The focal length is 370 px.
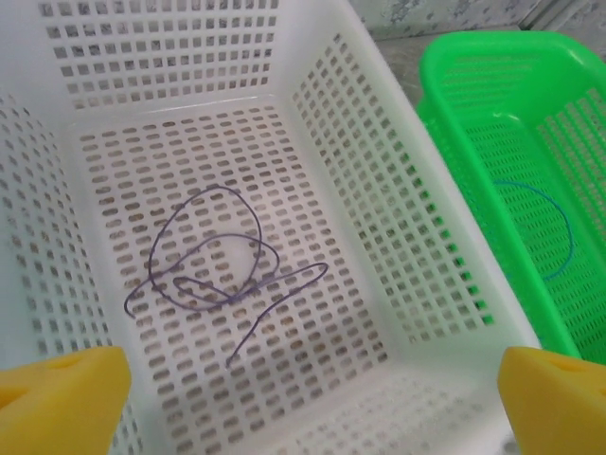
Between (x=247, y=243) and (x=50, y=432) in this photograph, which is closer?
(x=50, y=432)

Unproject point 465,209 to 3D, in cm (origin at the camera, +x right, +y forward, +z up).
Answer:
(10.7, 25.0, 1.3)

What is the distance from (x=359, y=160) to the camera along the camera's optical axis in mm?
304

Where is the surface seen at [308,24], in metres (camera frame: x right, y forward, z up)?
(0.000, 0.305, 0.168)

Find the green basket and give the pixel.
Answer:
(454, 114)

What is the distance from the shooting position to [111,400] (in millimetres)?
88

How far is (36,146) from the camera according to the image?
0.229 m

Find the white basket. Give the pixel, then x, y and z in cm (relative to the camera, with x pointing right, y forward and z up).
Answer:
(379, 238), at (5.8, 30.3, -0.8)

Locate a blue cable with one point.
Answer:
(570, 231)

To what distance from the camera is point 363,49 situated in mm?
280

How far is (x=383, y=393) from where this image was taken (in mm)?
270

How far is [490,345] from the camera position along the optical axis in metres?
0.243

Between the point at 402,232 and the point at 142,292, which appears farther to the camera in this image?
the point at 402,232

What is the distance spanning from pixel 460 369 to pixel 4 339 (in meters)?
0.256

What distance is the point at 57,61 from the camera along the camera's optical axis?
25.0 cm

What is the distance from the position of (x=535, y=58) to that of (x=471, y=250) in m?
0.287

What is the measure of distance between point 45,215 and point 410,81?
15.70 inches

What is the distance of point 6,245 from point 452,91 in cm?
39.6

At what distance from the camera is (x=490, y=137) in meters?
0.444

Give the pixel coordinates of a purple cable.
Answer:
[235, 300]

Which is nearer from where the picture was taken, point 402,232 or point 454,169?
point 402,232
